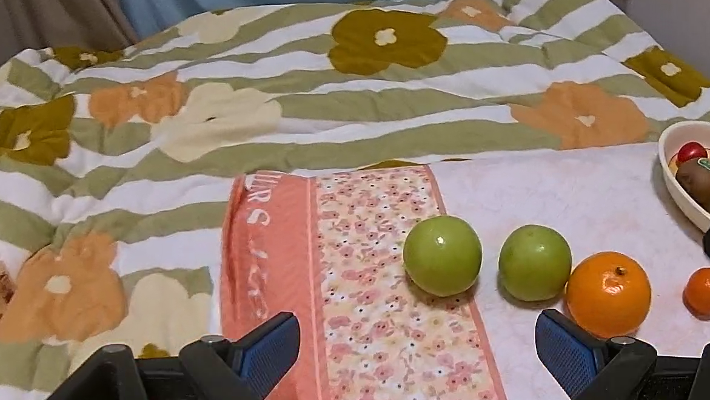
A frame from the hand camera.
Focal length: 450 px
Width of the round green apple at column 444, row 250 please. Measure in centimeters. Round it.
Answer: 5
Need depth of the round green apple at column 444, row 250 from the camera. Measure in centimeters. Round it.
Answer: 30
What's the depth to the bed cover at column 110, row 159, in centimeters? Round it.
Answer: 73
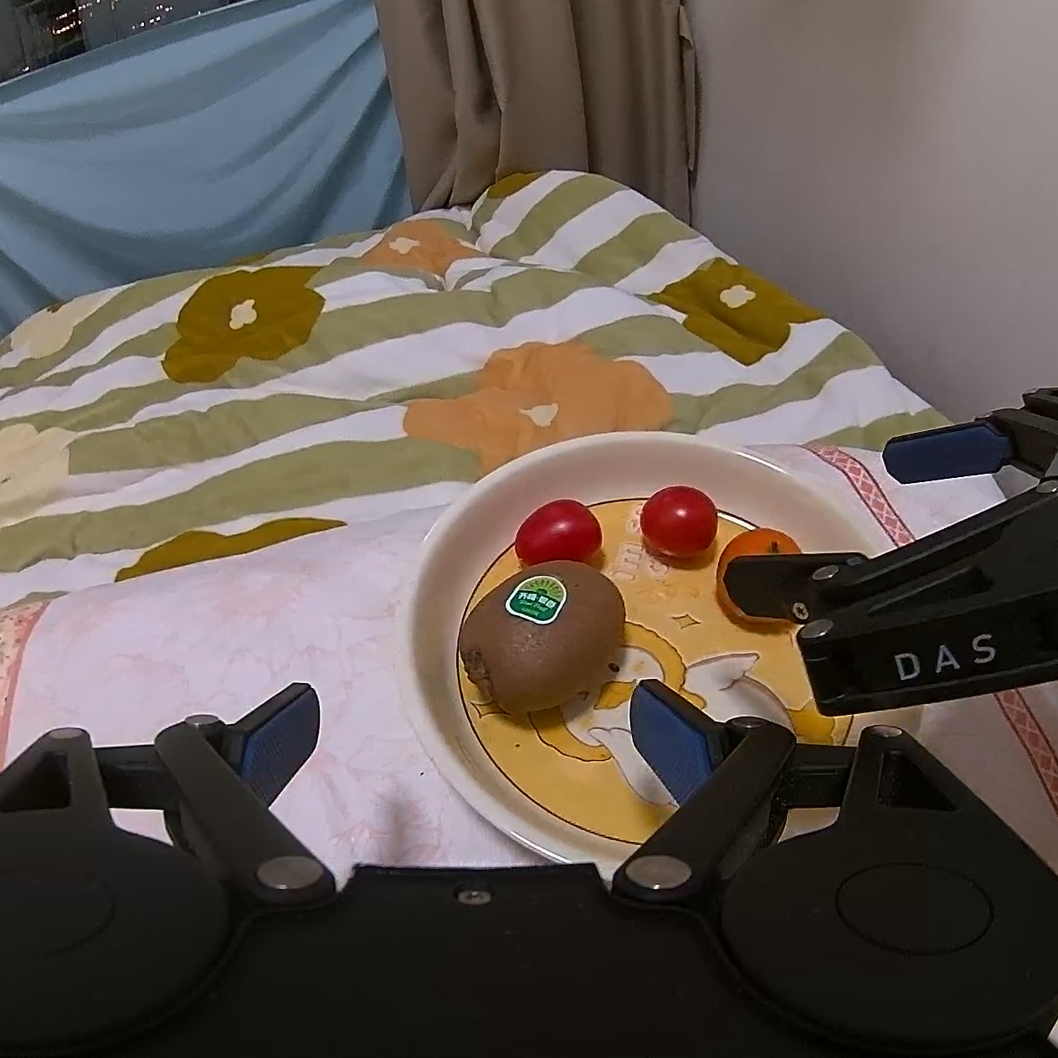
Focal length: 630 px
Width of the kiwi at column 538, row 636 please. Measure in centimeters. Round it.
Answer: 6
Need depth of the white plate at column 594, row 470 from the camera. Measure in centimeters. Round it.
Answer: 28
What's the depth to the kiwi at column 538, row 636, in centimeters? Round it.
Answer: 20
